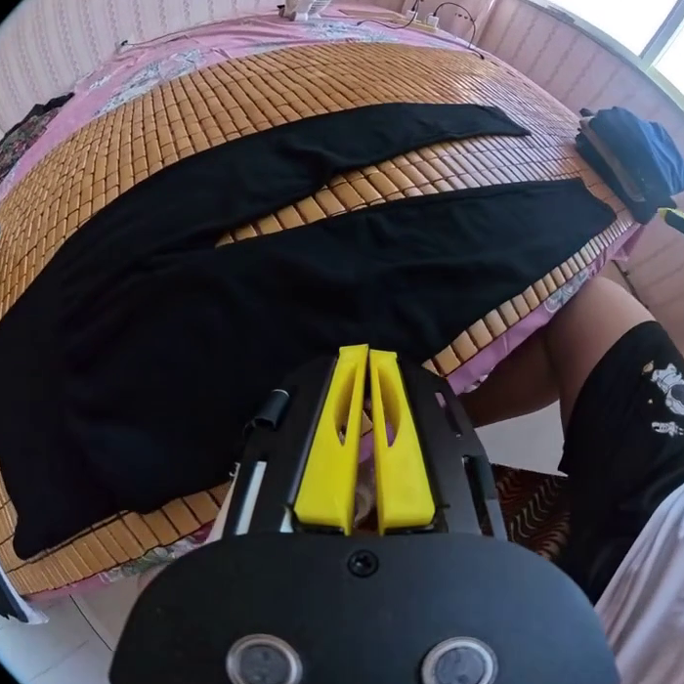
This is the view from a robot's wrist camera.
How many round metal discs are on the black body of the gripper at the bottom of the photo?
Two

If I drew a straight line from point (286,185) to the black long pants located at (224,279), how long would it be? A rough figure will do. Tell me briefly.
Roughly 14 cm.

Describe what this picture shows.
A gripper with yellow jaws is held in front of a bed where a dark garment is spread out, with a person's leg at the right and folded clothes near the far edge.

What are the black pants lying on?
The black pants are lying on a tan mat made of small tiles.

